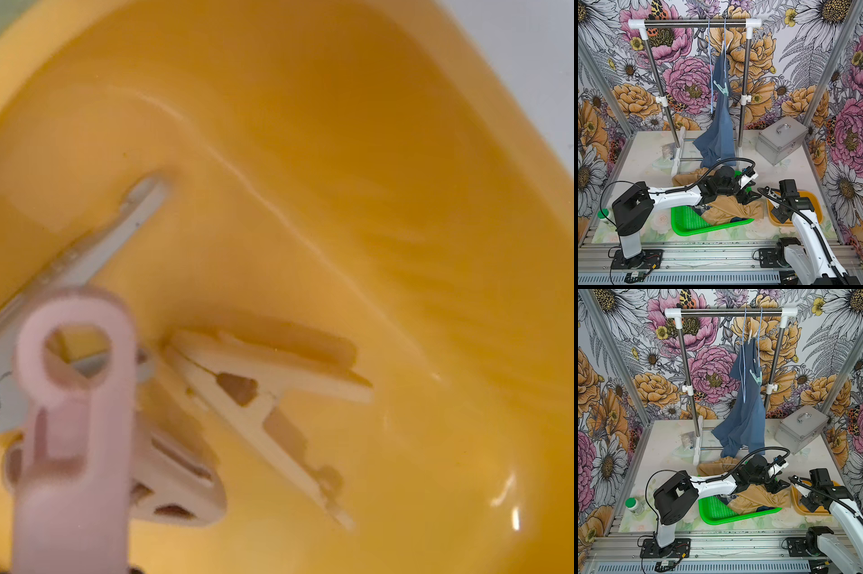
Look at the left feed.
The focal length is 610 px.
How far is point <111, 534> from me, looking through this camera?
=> Around 7 cm.
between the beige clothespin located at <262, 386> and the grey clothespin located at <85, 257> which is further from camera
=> The beige clothespin.
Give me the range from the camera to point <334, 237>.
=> Around 17 cm.
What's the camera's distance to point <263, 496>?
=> Around 19 cm.
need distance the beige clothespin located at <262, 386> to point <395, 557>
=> Around 9 cm.
